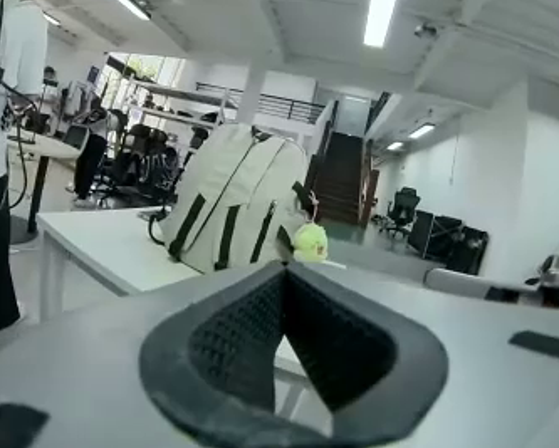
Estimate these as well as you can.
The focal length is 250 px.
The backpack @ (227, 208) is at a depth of 59 centimetres.
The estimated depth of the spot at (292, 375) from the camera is 44 centimetres.
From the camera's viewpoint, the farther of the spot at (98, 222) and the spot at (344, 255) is the spot at (344, 255).
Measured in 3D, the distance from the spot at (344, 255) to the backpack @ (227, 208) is 338 centimetres.
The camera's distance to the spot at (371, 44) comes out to 193 centimetres.
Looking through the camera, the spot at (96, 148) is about 234 centimetres away.
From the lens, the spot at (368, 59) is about 296 centimetres away.
